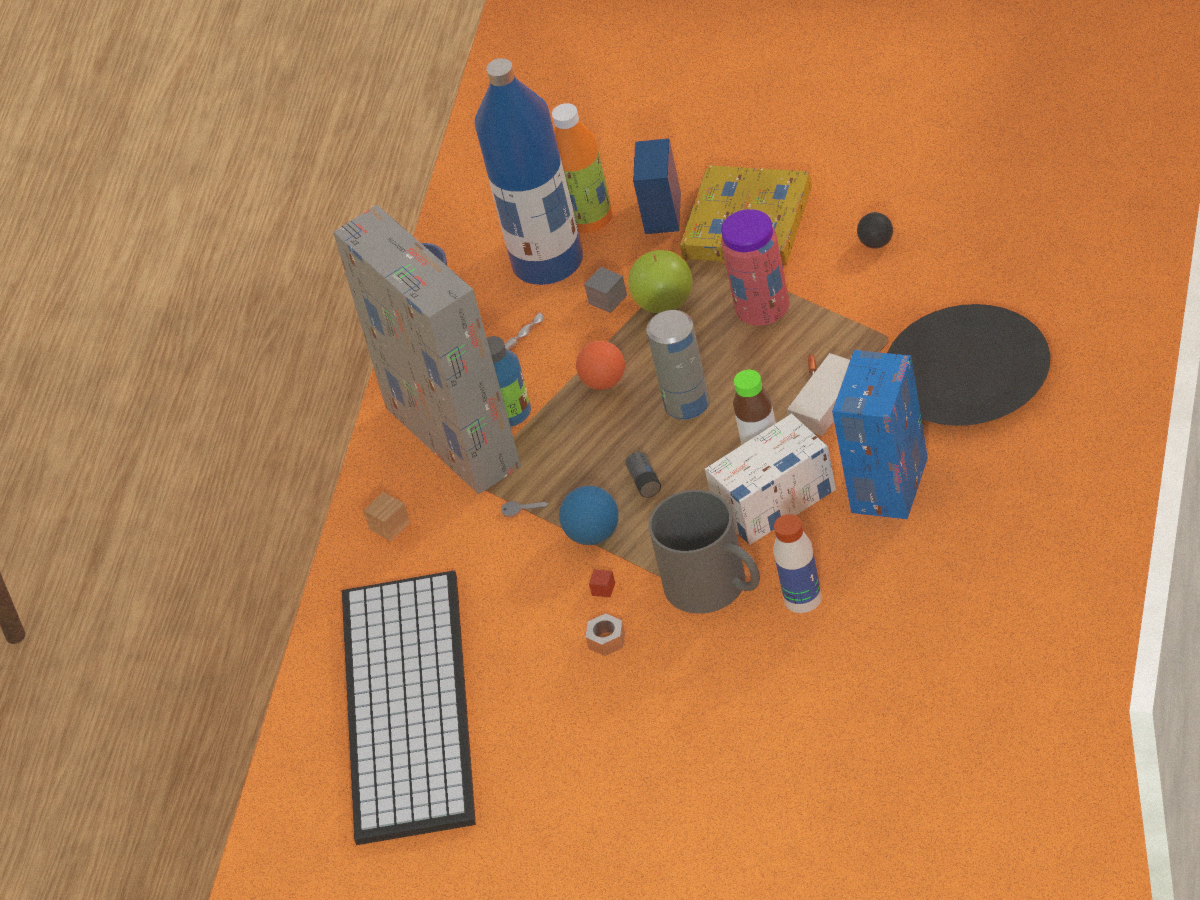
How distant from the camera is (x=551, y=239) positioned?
4.970m

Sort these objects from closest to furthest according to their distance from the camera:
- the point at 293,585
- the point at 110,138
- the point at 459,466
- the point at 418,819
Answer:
1. the point at 418,819
2. the point at 459,466
3. the point at 293,585
4. the point at 110,138

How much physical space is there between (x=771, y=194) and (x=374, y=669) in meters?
0.811

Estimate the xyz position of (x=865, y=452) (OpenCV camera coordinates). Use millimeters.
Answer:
(290, 3, 4603)

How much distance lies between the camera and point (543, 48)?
5.310m

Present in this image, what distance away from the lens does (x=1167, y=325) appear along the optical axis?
480.2 cm

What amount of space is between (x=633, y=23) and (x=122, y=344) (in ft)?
3.813

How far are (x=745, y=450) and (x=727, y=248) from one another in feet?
0.918

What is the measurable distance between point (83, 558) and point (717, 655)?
1.523 m

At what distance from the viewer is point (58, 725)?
18.516ft

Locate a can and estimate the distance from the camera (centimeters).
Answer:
(678,364), 475.6 centimeters

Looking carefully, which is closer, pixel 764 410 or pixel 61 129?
pixel 764 410

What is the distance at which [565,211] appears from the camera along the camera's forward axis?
496.3cm

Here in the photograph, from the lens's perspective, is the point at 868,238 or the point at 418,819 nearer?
the point at 418,819

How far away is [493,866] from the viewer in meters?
4.436

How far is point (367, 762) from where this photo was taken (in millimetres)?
4540

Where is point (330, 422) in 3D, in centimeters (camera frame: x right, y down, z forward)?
(-38.1, -3.9, 594.5)

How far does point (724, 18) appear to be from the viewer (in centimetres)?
529.0
